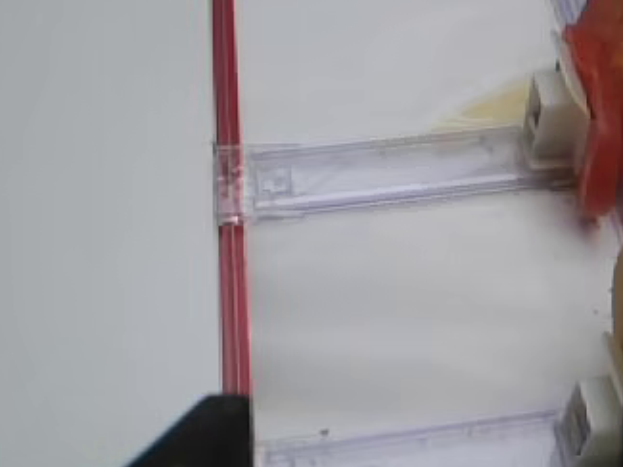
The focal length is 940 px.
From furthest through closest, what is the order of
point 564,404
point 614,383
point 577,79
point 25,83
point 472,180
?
point 25,83 → point 472,180 → point 577,79 → point 564,404 → point 614,383

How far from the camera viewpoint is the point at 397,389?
35.1 centimetres

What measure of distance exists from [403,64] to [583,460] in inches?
8.32

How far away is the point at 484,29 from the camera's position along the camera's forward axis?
1.472 feet

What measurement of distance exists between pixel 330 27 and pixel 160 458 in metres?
0.379

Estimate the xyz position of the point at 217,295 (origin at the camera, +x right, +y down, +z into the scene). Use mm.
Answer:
(-37, 25, 382)

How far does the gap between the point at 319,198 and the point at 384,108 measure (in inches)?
2.24

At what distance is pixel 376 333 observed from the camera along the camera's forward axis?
0.365m

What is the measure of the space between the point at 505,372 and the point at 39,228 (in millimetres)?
201

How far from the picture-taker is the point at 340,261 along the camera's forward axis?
385 mm

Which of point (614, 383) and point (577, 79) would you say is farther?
point (577, 79)

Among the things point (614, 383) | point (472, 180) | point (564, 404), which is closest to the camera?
point (614, 383)

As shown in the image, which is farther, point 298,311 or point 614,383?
point 298,311

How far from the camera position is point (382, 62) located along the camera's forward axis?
44.3cm

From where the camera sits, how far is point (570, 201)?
1.279 ft

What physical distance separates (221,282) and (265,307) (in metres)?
0.022

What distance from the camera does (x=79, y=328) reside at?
38.0 cm

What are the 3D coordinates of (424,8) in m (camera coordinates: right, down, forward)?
(0.056, -0.111, 0.460)

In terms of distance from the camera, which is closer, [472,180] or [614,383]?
[614,383]

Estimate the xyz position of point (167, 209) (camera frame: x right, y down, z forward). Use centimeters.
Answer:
(-6.0, -1.0, 40.7)

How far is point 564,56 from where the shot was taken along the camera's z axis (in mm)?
373

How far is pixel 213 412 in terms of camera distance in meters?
0.111

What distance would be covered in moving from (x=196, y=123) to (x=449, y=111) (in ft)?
0.373
